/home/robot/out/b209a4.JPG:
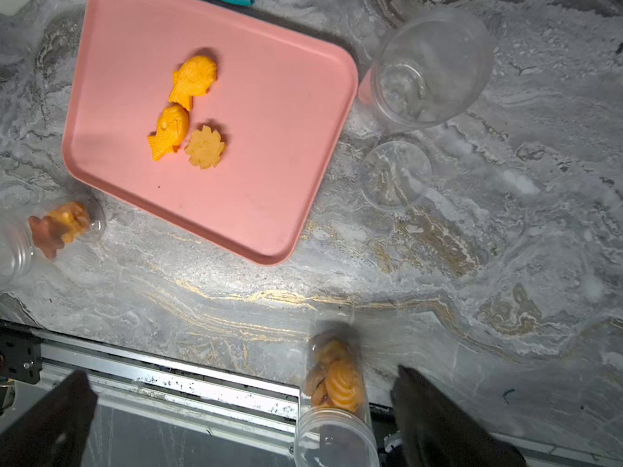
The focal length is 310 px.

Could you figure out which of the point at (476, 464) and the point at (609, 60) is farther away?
the point at (609, 60)

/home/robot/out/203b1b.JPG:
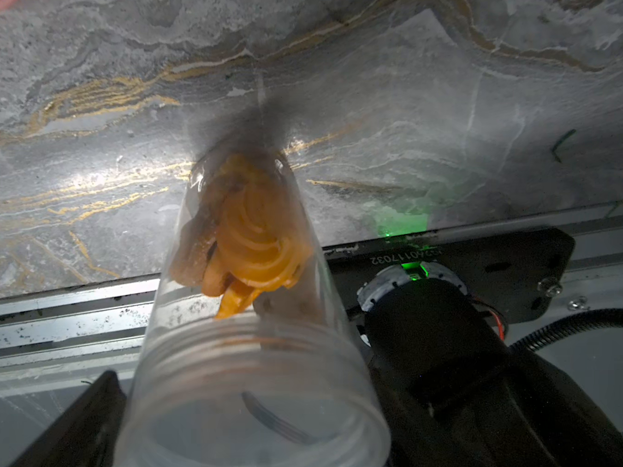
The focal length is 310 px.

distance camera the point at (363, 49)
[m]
~0.144 m

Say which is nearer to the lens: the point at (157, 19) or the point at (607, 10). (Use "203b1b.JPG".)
the point at (157, 19)

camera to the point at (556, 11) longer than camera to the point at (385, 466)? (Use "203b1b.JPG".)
yes

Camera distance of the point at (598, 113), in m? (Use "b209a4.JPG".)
~0.313 m

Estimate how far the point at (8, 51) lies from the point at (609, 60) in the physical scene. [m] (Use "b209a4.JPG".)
~0.624 m

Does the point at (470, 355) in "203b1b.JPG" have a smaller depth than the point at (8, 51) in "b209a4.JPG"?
yes

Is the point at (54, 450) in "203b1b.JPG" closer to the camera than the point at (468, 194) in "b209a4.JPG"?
yes

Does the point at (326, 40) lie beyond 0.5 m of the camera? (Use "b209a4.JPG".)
no

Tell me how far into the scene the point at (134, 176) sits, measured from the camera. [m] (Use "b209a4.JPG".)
~0.335 m

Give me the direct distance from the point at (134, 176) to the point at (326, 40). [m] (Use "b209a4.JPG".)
~0.254 m

